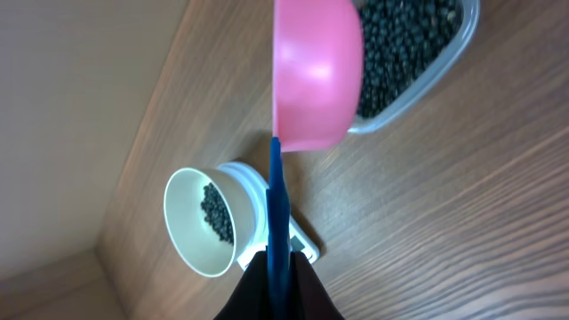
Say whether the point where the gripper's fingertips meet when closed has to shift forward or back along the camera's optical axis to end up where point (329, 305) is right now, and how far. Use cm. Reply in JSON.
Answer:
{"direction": "back", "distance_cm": 3.4}

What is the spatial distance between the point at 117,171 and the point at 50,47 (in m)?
0.396

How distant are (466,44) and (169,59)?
0.510 m

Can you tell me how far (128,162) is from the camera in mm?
743

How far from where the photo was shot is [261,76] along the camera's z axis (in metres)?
0.438

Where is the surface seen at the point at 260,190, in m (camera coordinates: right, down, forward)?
(-0.032, 0.048, 0.446)

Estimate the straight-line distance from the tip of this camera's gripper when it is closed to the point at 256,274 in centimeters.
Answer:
2.2

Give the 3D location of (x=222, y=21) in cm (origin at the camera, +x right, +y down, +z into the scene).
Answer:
(-9.5, -22.4, 46.5)

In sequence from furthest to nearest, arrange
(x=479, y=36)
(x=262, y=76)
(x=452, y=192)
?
(x=262, y=76)
(x=452, y=192)
(x=479, y=36)

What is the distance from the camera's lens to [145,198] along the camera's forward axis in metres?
0.722

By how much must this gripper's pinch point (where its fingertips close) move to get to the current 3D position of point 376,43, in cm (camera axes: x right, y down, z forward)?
(9.9, -15.6, 20.4)

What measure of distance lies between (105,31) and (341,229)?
0.481m

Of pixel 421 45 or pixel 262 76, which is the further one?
pixel 262 76

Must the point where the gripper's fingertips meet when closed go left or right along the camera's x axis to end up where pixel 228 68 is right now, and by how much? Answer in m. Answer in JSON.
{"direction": "left", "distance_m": 0.088}

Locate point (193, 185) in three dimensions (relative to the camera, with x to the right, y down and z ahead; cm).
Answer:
(-14.7, 4.3, 48.1)

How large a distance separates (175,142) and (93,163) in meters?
0.245

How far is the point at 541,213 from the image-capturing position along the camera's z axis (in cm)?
26.8

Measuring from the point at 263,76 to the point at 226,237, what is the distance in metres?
0.268

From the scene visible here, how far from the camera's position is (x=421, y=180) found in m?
0.327

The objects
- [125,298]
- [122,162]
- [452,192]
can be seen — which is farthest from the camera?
[125,298]

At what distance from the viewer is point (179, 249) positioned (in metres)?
0.470

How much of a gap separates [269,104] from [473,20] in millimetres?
275

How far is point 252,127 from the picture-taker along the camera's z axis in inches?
18.31

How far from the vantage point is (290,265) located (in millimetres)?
80

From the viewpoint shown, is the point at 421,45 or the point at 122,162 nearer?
the point at 421,45

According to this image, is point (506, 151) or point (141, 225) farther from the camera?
point (141, 225)

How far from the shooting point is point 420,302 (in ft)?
1.153
